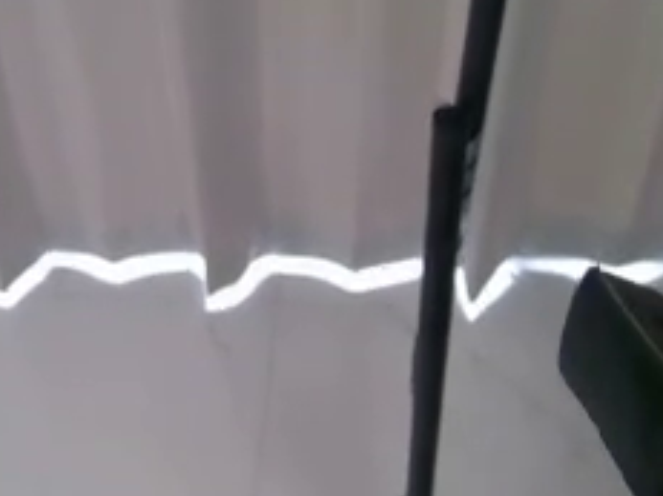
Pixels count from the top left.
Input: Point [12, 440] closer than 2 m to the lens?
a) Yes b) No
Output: a)
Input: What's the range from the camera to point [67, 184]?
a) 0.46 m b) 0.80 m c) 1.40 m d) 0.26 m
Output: c)
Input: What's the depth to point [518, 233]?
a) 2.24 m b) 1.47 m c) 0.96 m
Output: b)
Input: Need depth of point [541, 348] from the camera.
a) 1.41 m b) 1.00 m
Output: a)
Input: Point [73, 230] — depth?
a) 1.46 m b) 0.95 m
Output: a)
